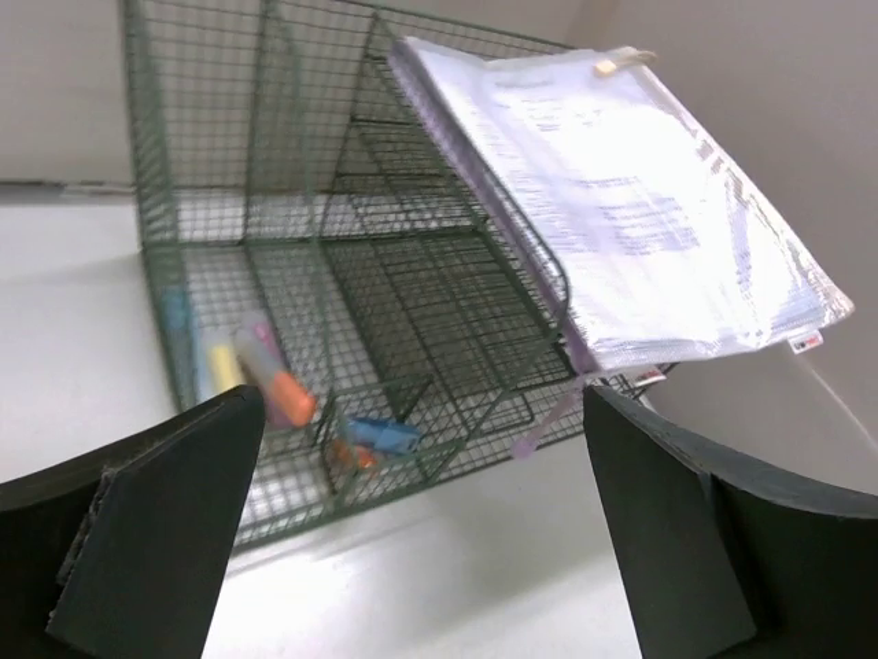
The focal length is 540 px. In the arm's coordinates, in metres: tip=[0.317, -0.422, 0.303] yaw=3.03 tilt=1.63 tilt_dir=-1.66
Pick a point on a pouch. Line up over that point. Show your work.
Pouch: at (631, 220)
Where the gripper would land: (280, 643)
Offset right in the image ≈ 0.180 m
Offset up in the image ≈ 0.249 m
Image right, in the arm's axes = (cos(yaw), sin(yaw)) = (cos(3.03), sin(3.03)) = (-0.994, 0.111)
Image up, in the arm's axes = (-sin(yaw), cos(yaw)) = (-0.111, -0.994)
Move = offset right × image right + offset up × image up = 0.180 × (-0.994, 0.111) + 0.249 × (-0.111, -0.994) = (-0.207, -0.228) m
New position = tip + move = (0.317, -0.422) + (-0.207, -0.228) = (0.110, -0.650) m
Distance to move = √((-0.207)² + (-0.228)²) = 0.308 m
Lined up before the move (within 0.02 m)? 0.308 ≥ 0.02, so no
